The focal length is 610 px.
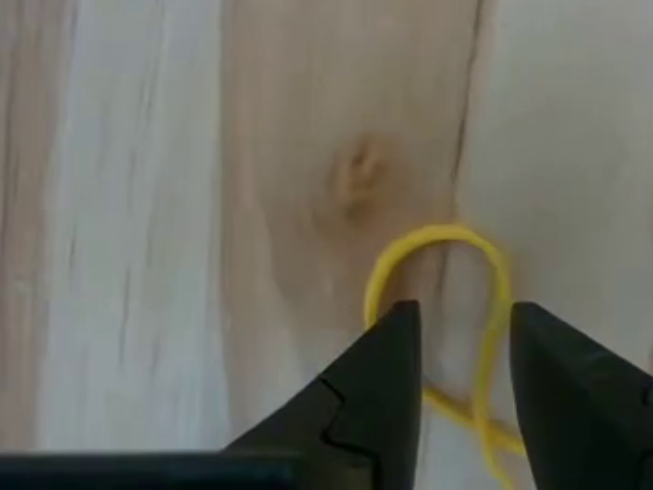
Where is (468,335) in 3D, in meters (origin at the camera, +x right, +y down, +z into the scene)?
(0.027, 0.017, 0.112)

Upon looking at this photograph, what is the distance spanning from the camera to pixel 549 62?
9.7 centimetres

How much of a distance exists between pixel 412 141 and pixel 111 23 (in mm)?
49

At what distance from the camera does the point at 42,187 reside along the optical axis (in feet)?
0.33

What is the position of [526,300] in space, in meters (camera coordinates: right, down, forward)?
(0.038, 0.010, 0.110)

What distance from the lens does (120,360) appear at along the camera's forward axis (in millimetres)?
110

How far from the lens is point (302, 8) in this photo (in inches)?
3.67

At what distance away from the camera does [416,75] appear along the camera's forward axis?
0.10m

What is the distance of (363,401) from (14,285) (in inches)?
2.58

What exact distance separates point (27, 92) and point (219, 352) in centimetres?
5.1

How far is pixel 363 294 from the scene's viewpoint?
0.356 feet

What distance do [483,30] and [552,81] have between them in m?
0.01

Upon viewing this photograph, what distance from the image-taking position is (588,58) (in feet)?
0.32

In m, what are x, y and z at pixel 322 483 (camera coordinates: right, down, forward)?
(0.000, 0.014, 0.037)

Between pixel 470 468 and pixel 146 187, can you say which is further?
pixel 470 468

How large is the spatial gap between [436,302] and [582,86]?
0.151 ft

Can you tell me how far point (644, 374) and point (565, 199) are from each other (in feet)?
0.14

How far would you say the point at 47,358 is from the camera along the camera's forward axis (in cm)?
10.9

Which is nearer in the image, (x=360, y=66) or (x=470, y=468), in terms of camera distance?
(x=360, y=66)

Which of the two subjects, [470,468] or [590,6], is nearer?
[590,6]

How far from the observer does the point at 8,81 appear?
9.5 centimetres
